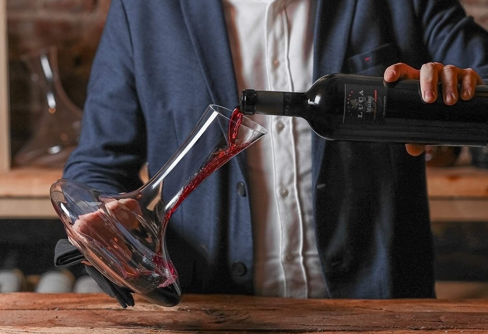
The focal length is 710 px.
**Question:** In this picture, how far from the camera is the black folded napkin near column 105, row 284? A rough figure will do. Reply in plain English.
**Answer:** From the lens, the black folded napkin near column 105, row 284 is about 886 mm away.

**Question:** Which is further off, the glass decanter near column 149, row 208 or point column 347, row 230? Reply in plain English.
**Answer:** Given the glass decanter near column 149, row 208 and point column 347, row 230, the farther one from the lens is point column 347, row 230.

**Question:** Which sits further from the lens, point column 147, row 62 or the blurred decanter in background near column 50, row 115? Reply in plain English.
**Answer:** Seen from the camera, of the blurred decanter in background near column 50, row 115 and point column 147, row 62 the further one is the blurred decanter in background near column 50, row 115.

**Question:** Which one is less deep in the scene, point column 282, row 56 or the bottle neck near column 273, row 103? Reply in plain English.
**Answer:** Of point column 282, row 56 and the bottle neck near column 273, row 103, the one in front from the camera's view is the bottle neck near column 273, row 103.

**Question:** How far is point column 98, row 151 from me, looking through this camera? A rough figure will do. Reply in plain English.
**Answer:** Along the camera's viewing axis, point column 98, row 151 is 1111 mm out.

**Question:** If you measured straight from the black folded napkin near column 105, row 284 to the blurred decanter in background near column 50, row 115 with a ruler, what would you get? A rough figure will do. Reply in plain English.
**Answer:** The distance of the black folded napkin near column 105, row 284 from the blurred decanter in background near column 50, row 115 is about 543 mm.

